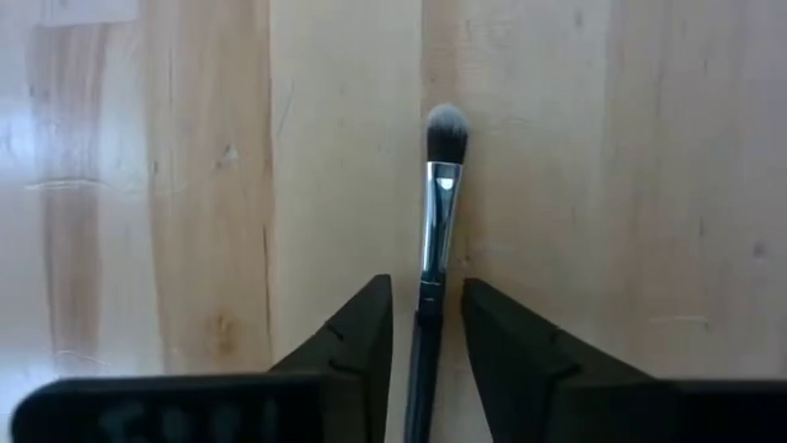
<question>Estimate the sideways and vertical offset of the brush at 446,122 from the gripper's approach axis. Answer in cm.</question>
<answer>0.3cm right, 4.5cm up.</answer>
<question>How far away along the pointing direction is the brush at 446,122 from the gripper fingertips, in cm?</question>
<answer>Approx. 1.1cm.</answer>
